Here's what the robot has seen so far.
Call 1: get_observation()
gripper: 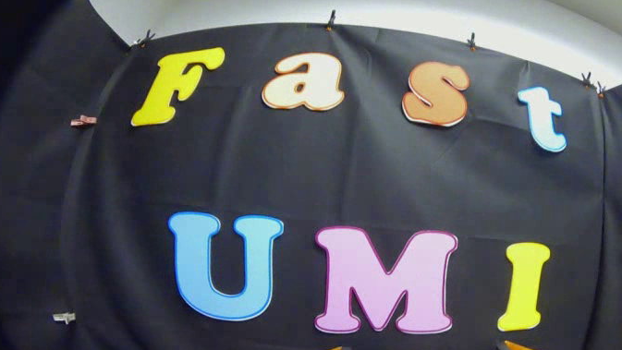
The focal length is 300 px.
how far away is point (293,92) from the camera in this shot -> 896 mm.
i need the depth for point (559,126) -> 814 mm.
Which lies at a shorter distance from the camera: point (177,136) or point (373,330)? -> Point (373,330).
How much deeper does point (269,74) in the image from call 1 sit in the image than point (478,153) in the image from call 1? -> 125 mm.
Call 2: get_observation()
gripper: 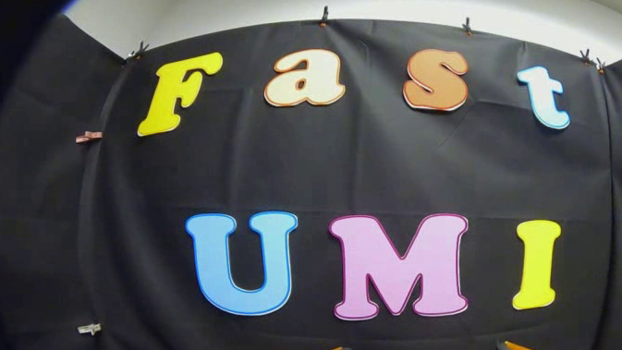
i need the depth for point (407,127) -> 832 mm.
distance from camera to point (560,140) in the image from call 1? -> 790 mm.
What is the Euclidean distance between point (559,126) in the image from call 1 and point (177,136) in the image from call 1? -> 1304 mm.
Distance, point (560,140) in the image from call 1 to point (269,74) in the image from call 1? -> 1021 mm.
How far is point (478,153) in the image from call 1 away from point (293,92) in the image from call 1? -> 599 mm.
